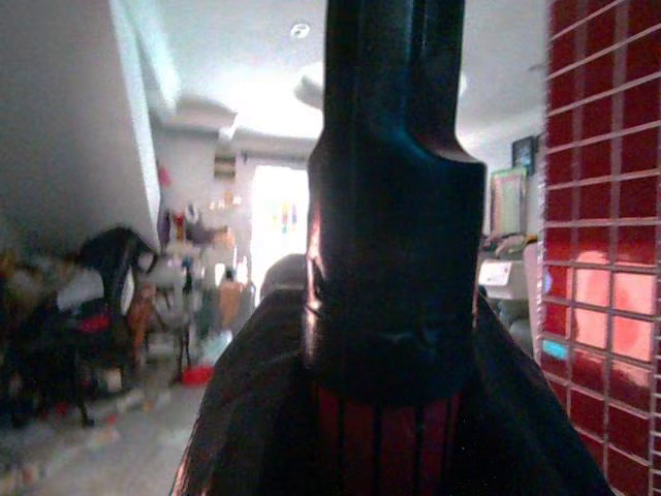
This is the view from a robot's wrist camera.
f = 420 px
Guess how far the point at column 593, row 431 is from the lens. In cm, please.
Approx. 50.2 centimeters.

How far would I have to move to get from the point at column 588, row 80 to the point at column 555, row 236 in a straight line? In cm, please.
Approx. 19.9 centimeters.

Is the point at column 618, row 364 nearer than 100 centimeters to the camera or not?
Yep.

